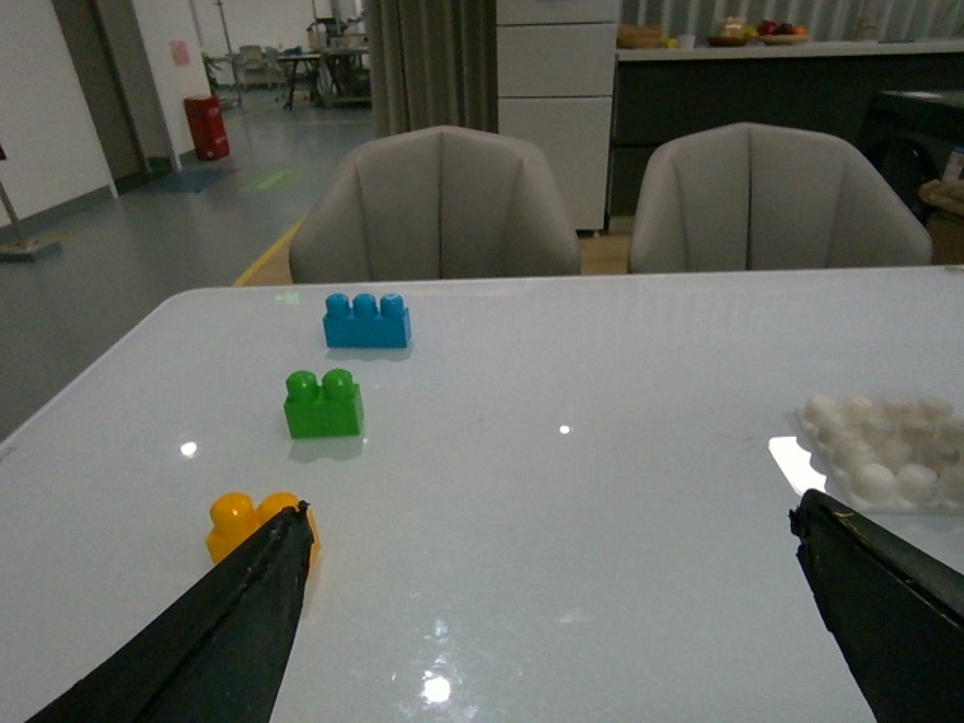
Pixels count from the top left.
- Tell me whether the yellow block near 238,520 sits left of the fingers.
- Yes
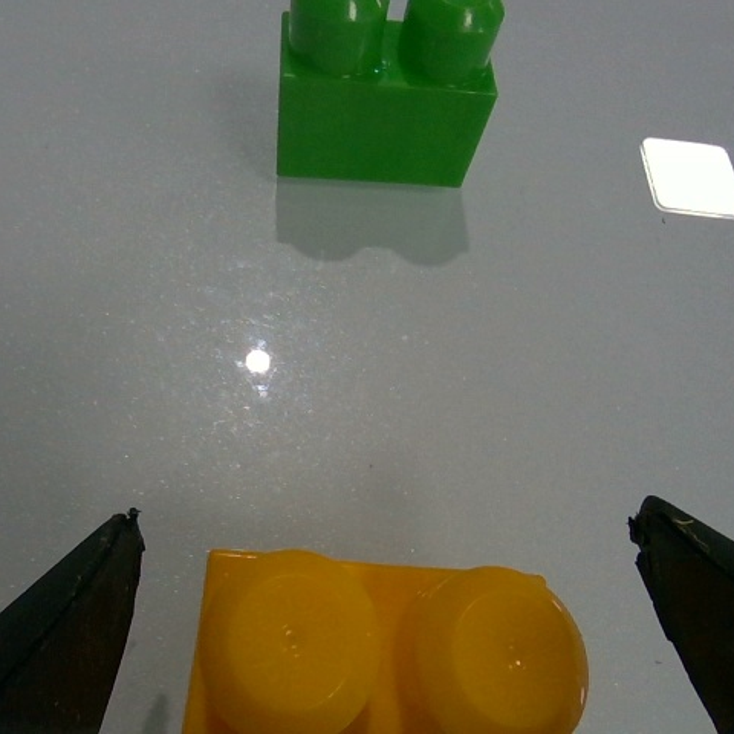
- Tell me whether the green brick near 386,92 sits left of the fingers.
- No
